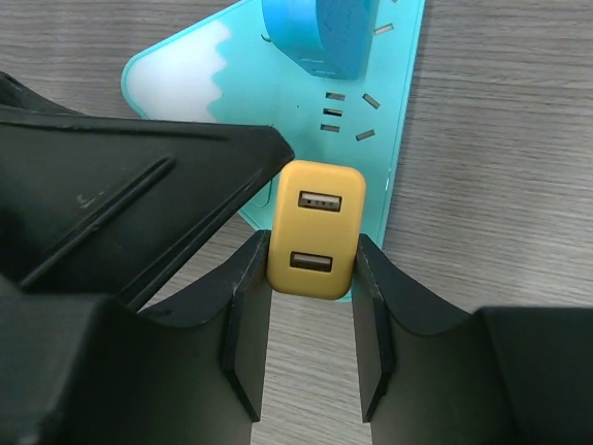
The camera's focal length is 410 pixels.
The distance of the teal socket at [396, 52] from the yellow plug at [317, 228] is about 8 centimeters.
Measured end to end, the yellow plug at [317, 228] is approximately 4 centimeters.
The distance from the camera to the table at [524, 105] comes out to 17 centimeters.
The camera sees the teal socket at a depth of 16 centimeters.
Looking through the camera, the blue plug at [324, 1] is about 12 centimeters away.
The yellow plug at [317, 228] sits 12 centimeters from the camera.
